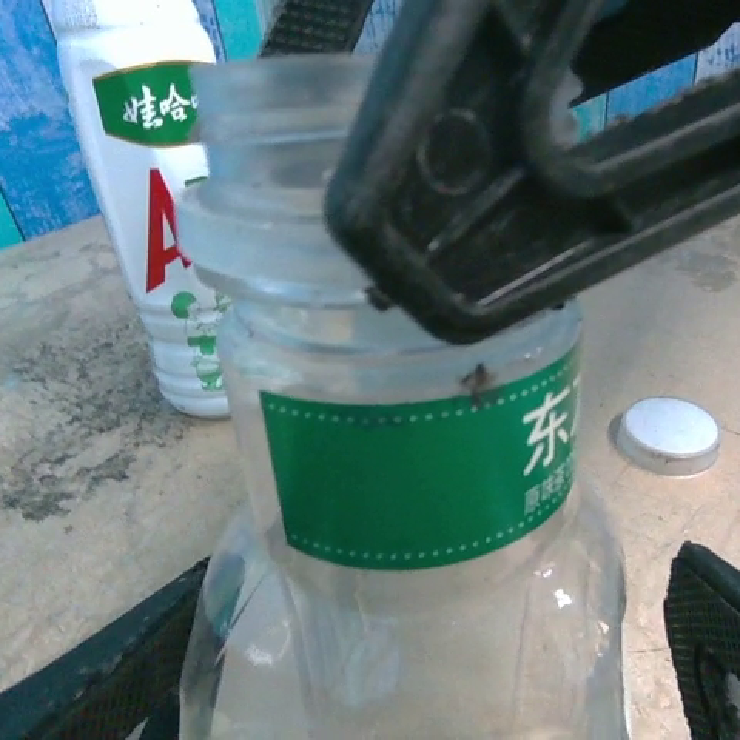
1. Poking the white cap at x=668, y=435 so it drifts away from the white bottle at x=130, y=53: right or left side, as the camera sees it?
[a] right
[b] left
b
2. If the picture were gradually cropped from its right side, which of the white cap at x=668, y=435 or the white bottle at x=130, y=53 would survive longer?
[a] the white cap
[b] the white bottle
b
